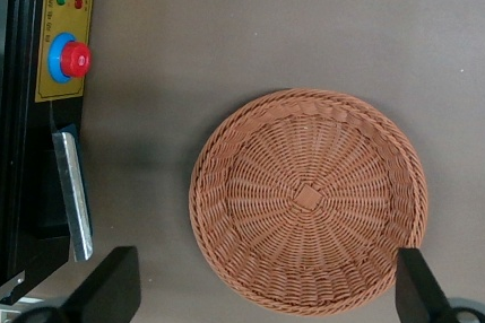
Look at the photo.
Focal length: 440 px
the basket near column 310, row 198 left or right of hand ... Right.
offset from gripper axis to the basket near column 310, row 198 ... 2.3 cm right / 12.5 cm down.
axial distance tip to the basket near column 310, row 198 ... 39.6 cm.
